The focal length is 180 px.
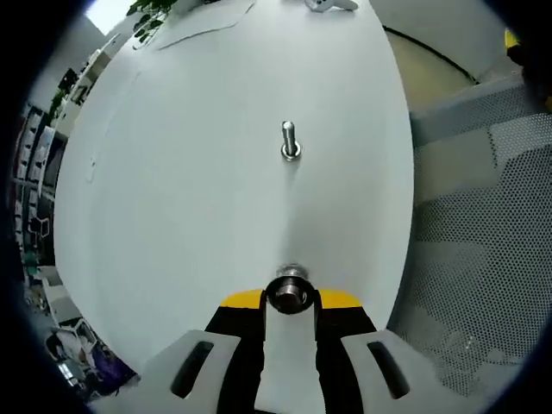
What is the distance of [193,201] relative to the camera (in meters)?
0.193

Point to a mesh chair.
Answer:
(492, 250)

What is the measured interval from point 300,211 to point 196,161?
5.47 inches

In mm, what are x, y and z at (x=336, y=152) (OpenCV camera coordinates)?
(54, -62, 186)

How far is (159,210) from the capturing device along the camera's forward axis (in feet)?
0.645

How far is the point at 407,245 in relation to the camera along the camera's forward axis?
0.172 m

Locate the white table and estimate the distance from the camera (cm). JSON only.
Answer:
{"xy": [172, 197], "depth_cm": 19.6}

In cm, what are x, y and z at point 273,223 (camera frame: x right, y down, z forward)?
(-1.3, 1.5, 18.5)

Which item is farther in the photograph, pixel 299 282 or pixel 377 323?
pixel 377 323

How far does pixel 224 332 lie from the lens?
61mm

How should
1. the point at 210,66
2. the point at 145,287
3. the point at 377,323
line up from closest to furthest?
the point at 377,323, the point at 145,287, the point at 210,66

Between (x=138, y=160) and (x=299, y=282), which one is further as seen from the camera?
(x=138, y=160)

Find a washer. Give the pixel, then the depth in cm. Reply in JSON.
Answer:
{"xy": [291, 294], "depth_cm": 11.1}

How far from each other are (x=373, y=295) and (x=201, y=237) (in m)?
0.204

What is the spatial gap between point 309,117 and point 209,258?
0.197m

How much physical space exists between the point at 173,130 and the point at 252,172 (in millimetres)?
144

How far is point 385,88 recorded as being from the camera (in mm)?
189

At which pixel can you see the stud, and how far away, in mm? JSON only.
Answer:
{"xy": [291, 141], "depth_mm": 148}

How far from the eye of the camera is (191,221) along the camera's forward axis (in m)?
0.192

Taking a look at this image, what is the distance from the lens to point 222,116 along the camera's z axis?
200 mm

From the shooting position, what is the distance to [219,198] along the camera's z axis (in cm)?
19.1
